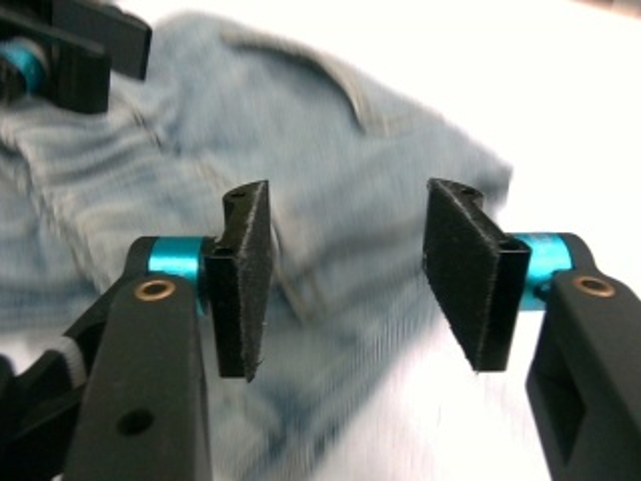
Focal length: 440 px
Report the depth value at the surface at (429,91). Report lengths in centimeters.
26.7 cm.
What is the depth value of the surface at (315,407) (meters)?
0.138 m.
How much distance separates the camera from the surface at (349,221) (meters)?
0.154 m.
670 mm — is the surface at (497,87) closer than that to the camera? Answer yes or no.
Yes.
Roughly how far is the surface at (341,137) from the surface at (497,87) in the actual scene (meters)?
0.142 m.
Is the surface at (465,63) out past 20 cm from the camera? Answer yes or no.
Yes.
